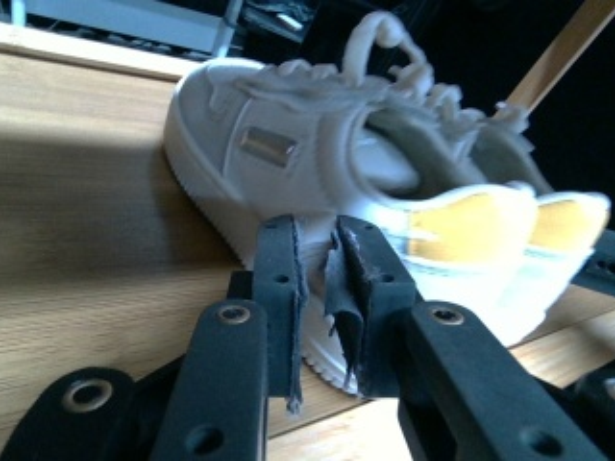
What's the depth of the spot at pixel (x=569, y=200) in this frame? Depth: 0.134 m.
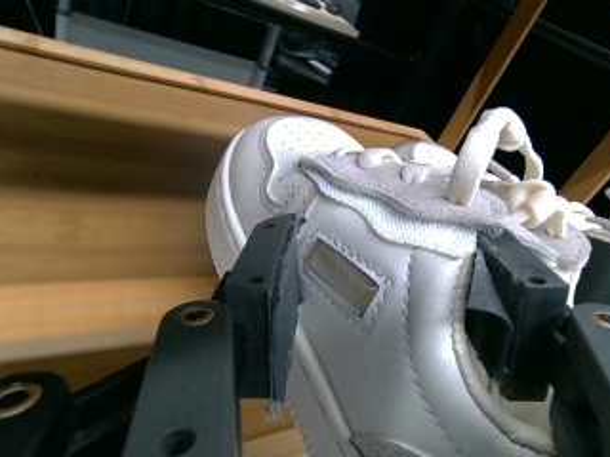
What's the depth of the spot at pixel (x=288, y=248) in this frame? Depth: 0.091 m.
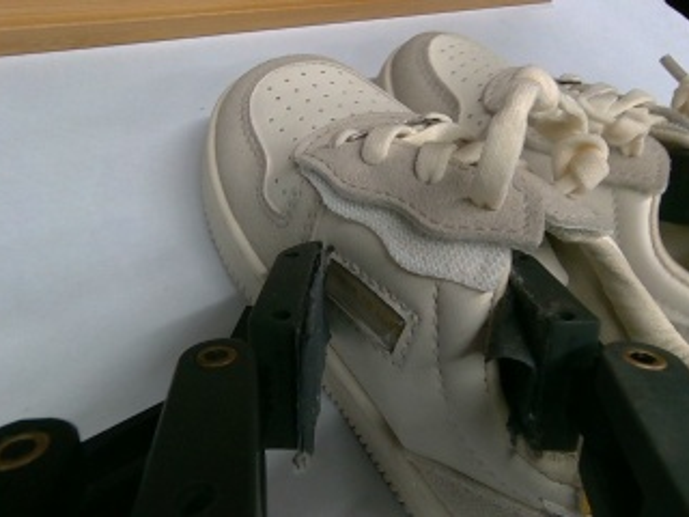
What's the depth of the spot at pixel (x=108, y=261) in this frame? Depth: 0.134 m.
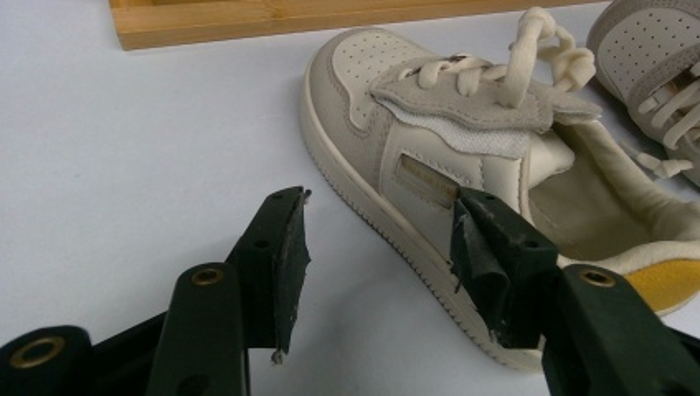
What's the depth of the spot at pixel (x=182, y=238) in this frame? Depth: 0.133 m.
